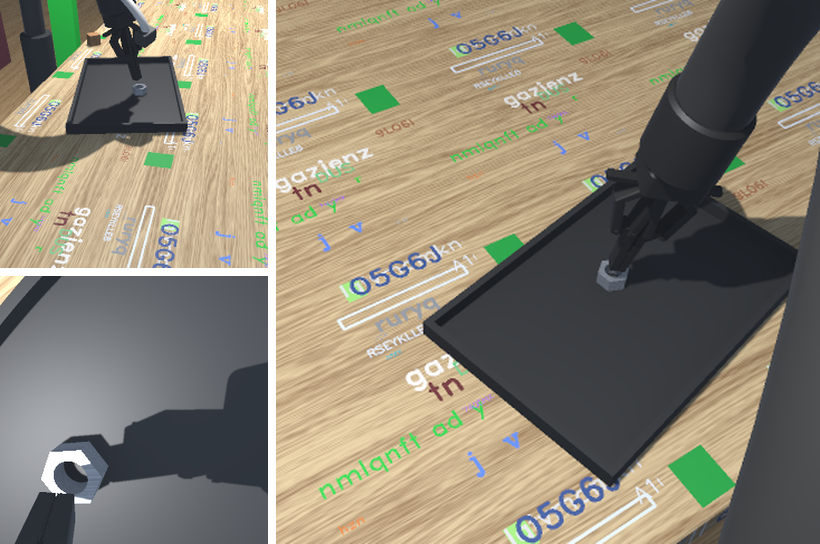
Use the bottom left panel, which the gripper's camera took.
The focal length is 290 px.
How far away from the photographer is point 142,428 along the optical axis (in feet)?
0.435

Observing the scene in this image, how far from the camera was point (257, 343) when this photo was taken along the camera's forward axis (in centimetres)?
11.9

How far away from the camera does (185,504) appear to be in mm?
137

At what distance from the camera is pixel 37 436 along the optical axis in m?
0.141

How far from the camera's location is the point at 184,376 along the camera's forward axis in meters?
0.126

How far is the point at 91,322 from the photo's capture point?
12.7 cm

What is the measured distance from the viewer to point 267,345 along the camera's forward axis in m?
0.118
